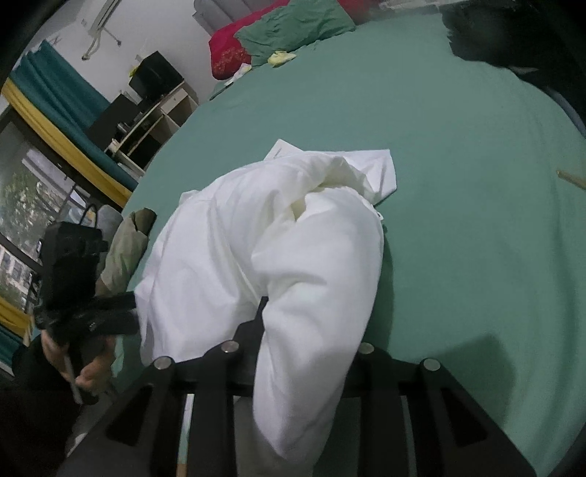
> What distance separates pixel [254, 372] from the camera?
The camera is 72mm from pixel [254, 372].
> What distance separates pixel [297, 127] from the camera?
The camera is 294mm from pixel [297, 127].
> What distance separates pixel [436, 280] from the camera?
The camera is 128mm from pixel [436, 280].
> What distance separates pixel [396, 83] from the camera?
The camera is 257mm from pixel [396, 83].
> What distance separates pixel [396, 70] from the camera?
The camera is 278mm from pixel [396, 70].
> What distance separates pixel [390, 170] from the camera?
The camera is 181mm from pixel [390, 170].
